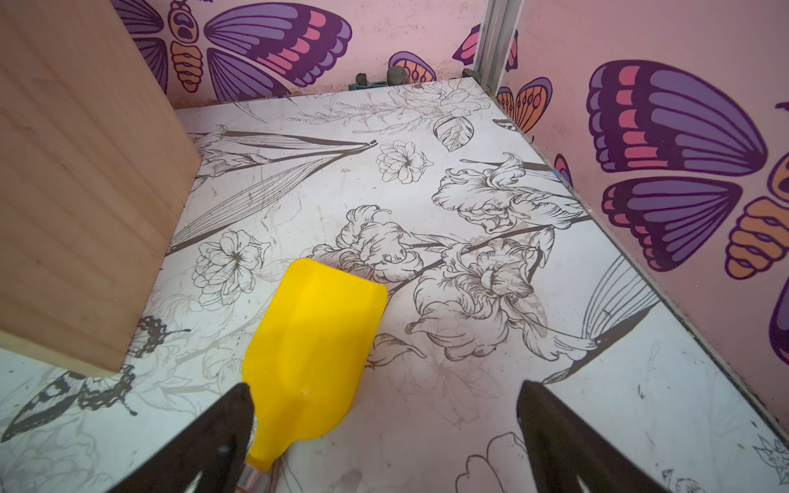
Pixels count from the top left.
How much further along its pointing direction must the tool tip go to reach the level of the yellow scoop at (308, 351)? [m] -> 0.055 metres.
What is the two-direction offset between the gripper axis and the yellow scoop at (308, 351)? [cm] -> 4.7 centimetres left / 3.8 centimetres down.
